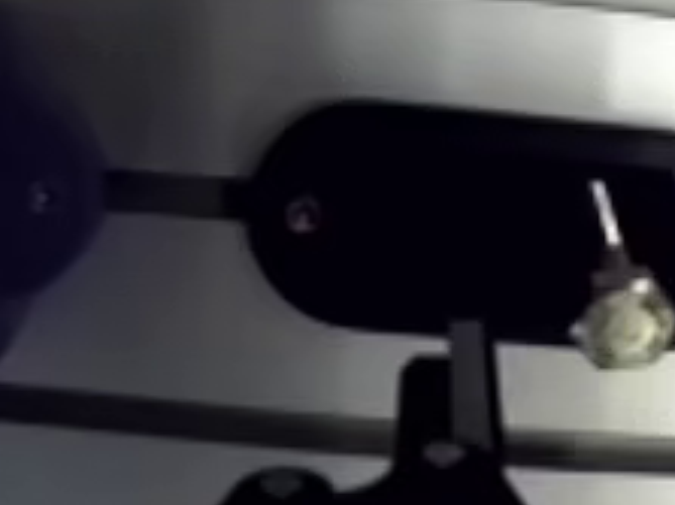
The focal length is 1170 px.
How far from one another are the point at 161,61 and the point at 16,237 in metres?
0.046

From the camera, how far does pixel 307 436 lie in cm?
25.5

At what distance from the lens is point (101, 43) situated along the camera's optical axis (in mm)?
231

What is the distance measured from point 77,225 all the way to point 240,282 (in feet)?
0.119

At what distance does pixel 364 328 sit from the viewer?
231mm

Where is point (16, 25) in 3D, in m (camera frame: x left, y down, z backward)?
(0.067, -0.046, -0.231)

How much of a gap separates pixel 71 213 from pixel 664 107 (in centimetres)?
12.1

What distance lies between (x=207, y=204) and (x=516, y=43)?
0.235ft

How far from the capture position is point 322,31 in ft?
0.748

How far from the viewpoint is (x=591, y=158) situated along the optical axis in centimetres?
22.2

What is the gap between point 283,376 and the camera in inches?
9.70

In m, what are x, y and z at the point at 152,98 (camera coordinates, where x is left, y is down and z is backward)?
(0.038, -0.031, -0.233)

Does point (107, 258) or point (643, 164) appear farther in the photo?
point (107, 258)

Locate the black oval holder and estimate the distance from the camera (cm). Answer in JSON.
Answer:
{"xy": [431, 216], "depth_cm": 22.4}

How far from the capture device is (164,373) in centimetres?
24.8

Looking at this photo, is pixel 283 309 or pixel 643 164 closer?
pixel 643 164

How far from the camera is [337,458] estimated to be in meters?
0.252
